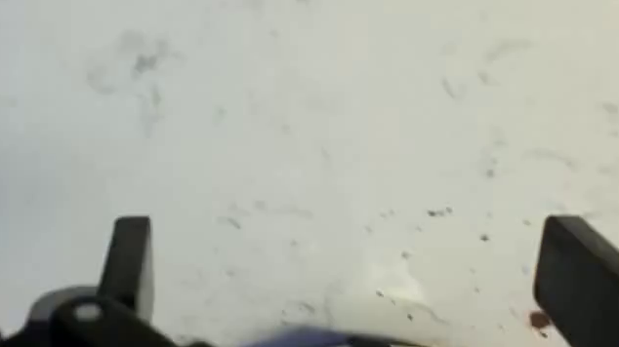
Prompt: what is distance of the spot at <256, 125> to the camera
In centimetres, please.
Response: The spot at <256, 125> sits about 33 cm away.

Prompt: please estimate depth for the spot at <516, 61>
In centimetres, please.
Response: Maybe 34 cm.

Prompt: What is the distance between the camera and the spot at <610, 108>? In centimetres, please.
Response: Estimated at 36 cm.

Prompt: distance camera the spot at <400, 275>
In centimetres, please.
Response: Close to 39 cm.

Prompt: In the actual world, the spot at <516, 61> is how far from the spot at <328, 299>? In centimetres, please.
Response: Estimated: 16 cm.

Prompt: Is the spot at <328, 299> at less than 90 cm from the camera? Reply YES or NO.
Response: YES

